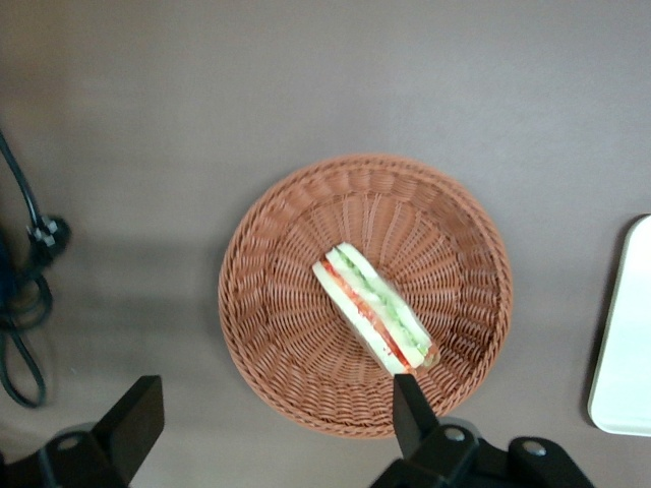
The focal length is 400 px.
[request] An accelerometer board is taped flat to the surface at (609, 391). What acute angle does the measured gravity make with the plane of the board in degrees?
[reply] Roughly 89°
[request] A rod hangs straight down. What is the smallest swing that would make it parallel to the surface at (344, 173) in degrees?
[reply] Roughly 32°
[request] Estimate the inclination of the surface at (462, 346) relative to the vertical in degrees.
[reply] Roughly 30°
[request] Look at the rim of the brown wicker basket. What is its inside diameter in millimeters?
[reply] Roughly 274 millimeters
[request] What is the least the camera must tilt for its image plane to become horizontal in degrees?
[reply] Roughly 10°
